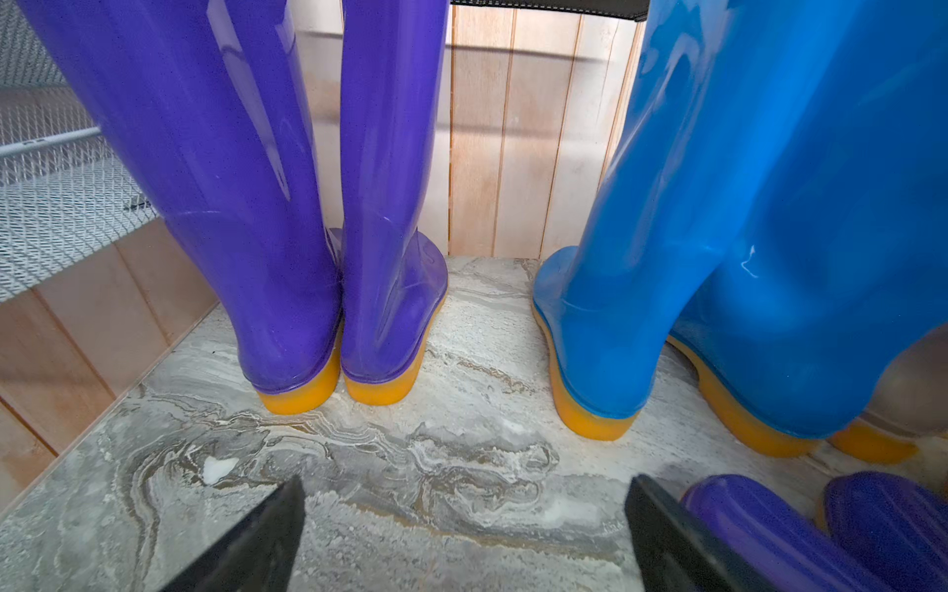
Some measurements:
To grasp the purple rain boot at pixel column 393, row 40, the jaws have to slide left.
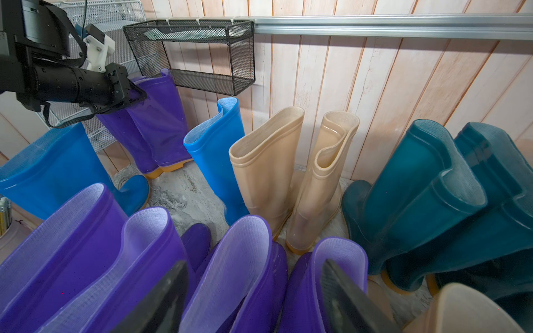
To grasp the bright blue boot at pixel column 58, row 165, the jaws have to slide left.
